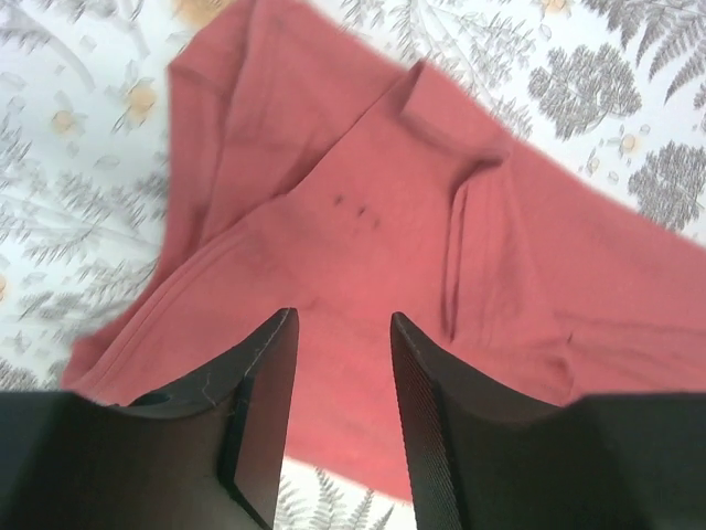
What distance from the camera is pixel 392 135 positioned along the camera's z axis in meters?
0.247

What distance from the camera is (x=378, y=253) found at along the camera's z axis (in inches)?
10.21

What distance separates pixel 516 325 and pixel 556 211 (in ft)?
0.250

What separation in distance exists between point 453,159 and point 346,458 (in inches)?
7.93

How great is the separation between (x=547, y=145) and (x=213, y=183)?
0.660ft

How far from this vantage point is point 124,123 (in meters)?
0.229

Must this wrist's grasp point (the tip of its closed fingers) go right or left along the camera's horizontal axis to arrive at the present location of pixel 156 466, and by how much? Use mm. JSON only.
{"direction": "left", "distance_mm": 20}

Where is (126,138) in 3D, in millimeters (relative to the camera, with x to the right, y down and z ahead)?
(-117, -70, 230)

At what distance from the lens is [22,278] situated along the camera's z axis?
0.236 metres

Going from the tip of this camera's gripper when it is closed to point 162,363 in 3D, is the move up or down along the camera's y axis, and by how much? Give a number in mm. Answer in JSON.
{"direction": "down", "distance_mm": 36}

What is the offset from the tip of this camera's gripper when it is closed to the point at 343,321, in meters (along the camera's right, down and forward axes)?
(0.001, 0.014, 0.117)

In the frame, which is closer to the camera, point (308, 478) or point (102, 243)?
point (102, 243)

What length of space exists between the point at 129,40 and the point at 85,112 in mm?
44

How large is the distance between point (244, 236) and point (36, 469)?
213mm

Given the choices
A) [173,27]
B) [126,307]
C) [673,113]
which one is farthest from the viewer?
[673,113]

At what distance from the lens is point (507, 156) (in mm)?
249

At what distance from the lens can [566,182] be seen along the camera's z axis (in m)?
0.270

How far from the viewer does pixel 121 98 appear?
0.226m

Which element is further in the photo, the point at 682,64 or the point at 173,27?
the point at 682,64

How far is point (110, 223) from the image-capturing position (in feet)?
0.778

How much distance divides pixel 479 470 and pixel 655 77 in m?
0.311

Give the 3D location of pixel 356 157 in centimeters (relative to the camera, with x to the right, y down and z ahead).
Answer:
(0.7, -6.3, 24.4)

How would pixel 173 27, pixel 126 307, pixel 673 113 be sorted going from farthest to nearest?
pixel 673 113, pixel 126 307, pixel 173 27

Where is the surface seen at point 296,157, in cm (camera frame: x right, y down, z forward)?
(-2.7, -6.3, 24.4)

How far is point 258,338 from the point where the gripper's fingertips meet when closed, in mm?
40

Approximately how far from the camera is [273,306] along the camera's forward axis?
0.257 m
